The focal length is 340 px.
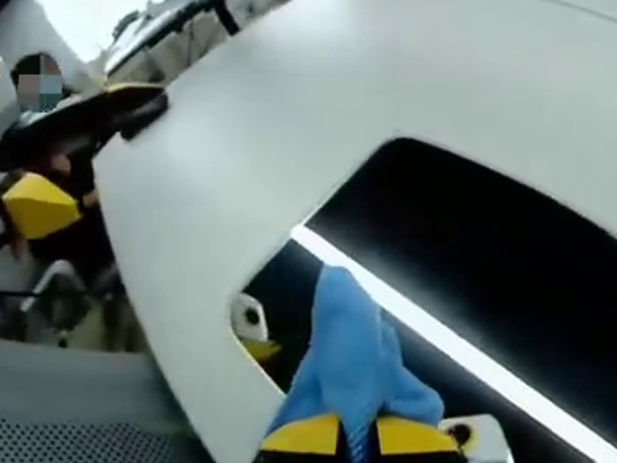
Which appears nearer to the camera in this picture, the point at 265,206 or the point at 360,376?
the point at 360,376

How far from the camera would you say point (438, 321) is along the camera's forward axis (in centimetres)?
13.3

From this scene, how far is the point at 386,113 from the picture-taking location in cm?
23.7

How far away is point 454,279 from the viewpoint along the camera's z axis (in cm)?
14.1

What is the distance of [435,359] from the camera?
12.5 centimetres

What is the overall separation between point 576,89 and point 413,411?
26.0 cm

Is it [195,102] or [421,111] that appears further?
[195,102]

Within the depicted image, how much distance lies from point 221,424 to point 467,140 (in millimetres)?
221

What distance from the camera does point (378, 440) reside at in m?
0.080

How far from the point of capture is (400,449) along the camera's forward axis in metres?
0.073

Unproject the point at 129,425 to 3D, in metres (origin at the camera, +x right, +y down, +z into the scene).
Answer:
(-0.107, 0.108, 0.149)

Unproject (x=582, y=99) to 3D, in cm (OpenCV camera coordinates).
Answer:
(20.1, -10.8, 17.5)

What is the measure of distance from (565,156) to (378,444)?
7.50 inches

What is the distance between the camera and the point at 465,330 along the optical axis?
126 mm

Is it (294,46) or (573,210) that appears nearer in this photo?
(573,210)

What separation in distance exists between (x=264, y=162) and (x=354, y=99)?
0.092 m

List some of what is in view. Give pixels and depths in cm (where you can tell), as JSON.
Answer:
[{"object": "dark rectangular mirror", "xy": [516, 290]}, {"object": "blue cleaning cloth", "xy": [348, 354], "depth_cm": 10.7}]

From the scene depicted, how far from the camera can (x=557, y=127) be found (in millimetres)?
170
